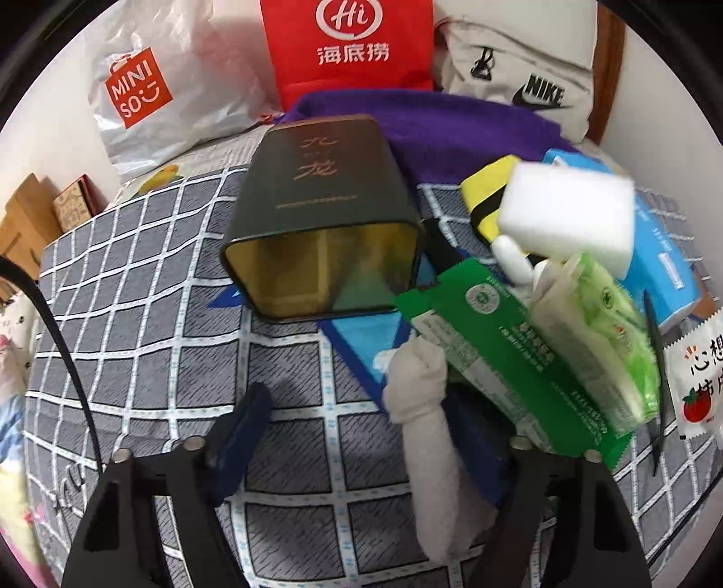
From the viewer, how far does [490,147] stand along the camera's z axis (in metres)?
0.23

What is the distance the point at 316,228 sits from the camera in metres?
0.09

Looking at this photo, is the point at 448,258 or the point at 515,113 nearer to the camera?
the point at 448,258

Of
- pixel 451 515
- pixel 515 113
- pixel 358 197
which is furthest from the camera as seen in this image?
pixel 515 113

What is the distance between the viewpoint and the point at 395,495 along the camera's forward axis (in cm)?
9.6

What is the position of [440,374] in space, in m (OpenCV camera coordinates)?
(0.029, 0.021, 0.092)

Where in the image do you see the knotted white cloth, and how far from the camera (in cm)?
(424, 407), 8.9 cm

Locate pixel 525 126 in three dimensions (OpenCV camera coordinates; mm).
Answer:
(235, -261, 267)

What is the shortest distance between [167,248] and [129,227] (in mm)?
77

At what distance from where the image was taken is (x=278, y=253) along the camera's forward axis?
3.94 inches

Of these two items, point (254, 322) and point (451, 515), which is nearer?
point (451, 515)

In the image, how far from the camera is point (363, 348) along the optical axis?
0.13 metres

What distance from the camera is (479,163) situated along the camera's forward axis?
0.18 m

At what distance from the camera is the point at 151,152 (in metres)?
0.25

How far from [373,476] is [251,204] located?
122 mm

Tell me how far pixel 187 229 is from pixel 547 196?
0.24m

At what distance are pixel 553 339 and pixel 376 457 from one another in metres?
0.09

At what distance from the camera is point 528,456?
0.202ft
